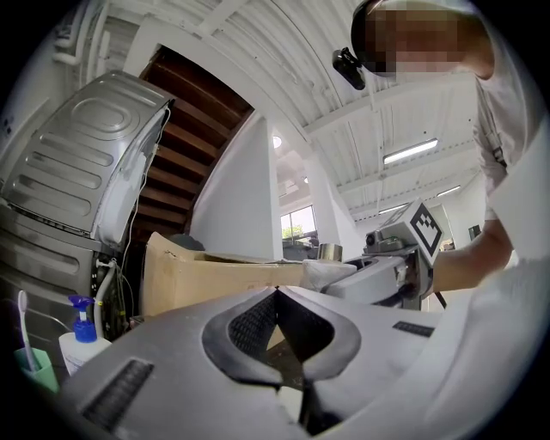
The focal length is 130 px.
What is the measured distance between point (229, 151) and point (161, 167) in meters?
0.997

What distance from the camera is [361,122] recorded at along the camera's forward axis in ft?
4.988

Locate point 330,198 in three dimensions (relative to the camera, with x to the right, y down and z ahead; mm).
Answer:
(688, -263, 1532)

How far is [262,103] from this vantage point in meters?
1.146

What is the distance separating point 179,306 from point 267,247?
25.57 inches

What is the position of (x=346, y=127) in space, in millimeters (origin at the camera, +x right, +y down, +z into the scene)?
(1126, -1445, 1639)

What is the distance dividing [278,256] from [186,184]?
163.8 centimetres

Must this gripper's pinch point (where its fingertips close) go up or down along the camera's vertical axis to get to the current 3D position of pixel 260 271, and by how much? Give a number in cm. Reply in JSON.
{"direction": "down", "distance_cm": 8.6}

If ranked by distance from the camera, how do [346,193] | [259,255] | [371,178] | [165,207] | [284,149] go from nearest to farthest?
[259,255] → [165,207] → [284,149] → [371,178] → [346,193]

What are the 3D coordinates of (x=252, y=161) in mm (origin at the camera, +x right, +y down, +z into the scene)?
(-232, -588, 1236)

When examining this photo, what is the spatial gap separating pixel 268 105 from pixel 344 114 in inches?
39.96

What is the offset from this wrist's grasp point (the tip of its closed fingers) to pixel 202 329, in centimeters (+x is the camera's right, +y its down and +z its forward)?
(-4.1, -0.3, -6.6)

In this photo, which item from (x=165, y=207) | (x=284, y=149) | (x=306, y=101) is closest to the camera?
(x=306, y=101)

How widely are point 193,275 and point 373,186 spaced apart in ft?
13.956

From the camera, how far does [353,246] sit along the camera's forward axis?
15.136ft

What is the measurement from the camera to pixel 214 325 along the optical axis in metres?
0.049

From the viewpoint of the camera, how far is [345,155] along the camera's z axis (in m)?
2.197

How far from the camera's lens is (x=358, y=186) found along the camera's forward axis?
287.8 centimetres

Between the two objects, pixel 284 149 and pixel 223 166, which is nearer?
pixel 223 166

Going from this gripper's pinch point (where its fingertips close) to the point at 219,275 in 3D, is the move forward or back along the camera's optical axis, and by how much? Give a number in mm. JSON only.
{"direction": "forward", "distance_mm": 138}

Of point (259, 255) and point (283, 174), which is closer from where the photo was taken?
point (259, 255)

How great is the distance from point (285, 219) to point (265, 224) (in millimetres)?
2982

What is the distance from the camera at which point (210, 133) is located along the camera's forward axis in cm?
131.0

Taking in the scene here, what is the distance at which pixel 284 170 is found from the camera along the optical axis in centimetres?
280.6

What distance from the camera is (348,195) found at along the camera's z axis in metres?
3.615

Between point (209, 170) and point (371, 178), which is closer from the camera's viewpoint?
point (209, 170)

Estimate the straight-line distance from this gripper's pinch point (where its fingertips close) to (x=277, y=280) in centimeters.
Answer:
28.4
